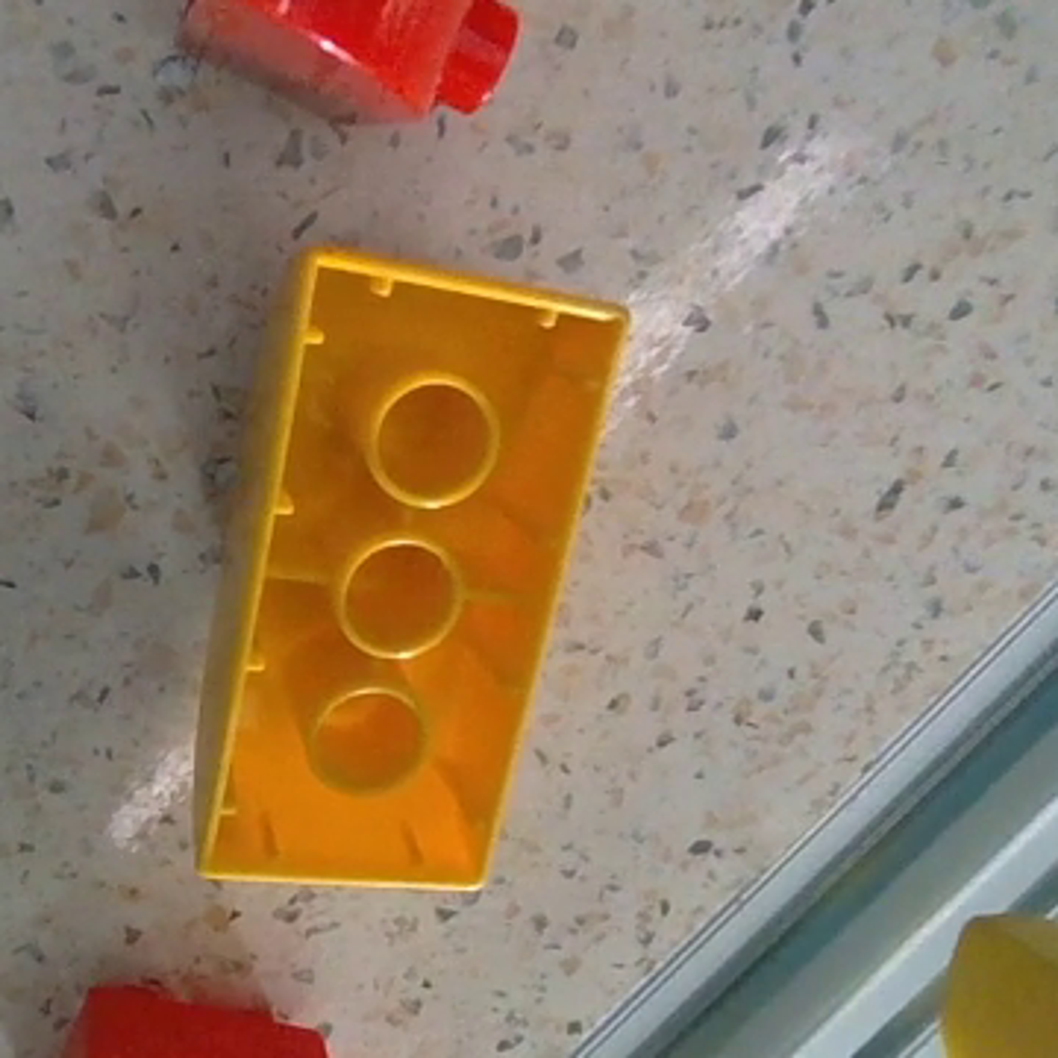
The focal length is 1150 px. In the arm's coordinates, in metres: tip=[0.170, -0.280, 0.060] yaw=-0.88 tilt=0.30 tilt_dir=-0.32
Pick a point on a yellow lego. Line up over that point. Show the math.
Yellow lego: at (404, 615)
Going straight down, the gripper lands at: (343, 799)
Offset right in the image ≈ 0.007 m
Offset up in the image ≈ 0.019 m
Image right, in the arm's axes = (cos(yaw), sin(yaw)) = (cos(-0.88), sin(-0.88)) = (0.637, -0.771)
Image up, in the arm's axes = (-sin(yaw), cos(yaw)) = (0.771, 0.637)
Move = offset right × image right + offset up × image up = 0.007 × (0.637, -0.771) + 0.019 × (0.771, 0.637) = (0.019, 0.007) m
New position = tip + move = (0.170, -0.280) + (0.019, 0.007) = (0.189, -0.273) m
Length of the move = √(0.019² + 0.007²) = 0.02025 m
Lined up before the move (within 0.02 m)? 0.02025 ≥ 0.02, so no
